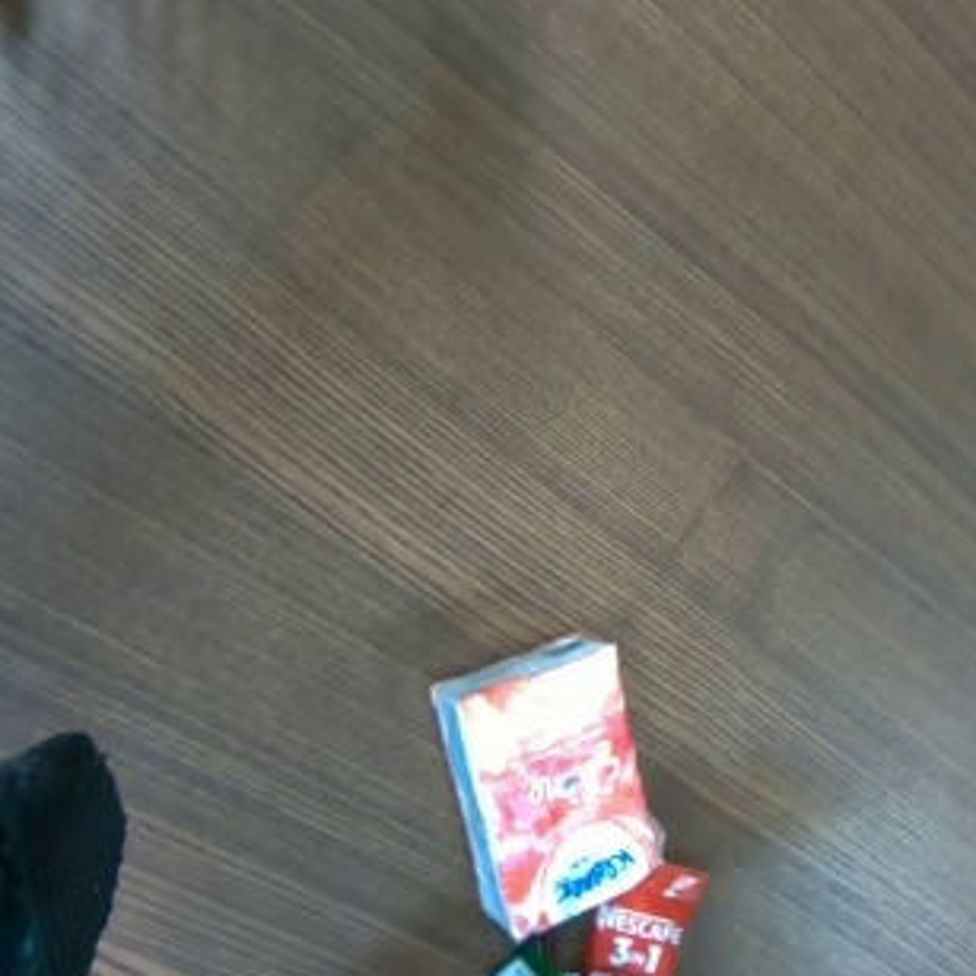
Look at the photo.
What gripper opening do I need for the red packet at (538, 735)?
2 in.
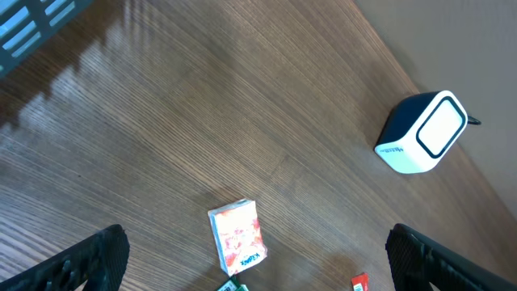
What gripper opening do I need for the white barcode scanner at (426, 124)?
4 in.
